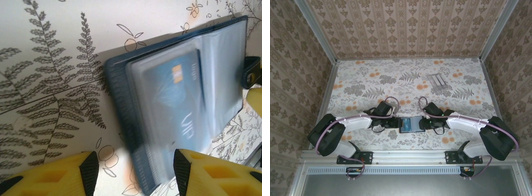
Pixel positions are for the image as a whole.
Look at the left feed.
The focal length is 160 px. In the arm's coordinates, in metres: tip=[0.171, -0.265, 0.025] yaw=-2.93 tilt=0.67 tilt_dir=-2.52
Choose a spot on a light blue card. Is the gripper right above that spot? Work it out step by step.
Light blue card: at (172, 106)
Spot straight below the gripper: (127, 150)
Error right in the picture ≈ 0.031 m
Error up in the picture ≈ 0.025 m
Picture right, in the arm's axes = (cos(yaw), sin(yaw)) = (cos(-2.93), sin(-2.93)) = (-0.978, -0.210)
Picture up, in the arm's axes = (-sin(yaw), cos(yaw)) = (0.210, -0.978)
Move = error right × picture right + error up × picture up = 0.031 × (-0.978, -0.210) + 0.025 × (0.210, -0.978) = (-0.025, -0.031) m
Goal = tip + move = (0.171, -0.265) + (-0.025, -0.031) = (0.146, -0.296) m
Length of the move = √((-0.025)² + (-0.031)²) = 0.040 m
Lined up (within 0.02 m)? 0.040 ≥ 0.02, so no
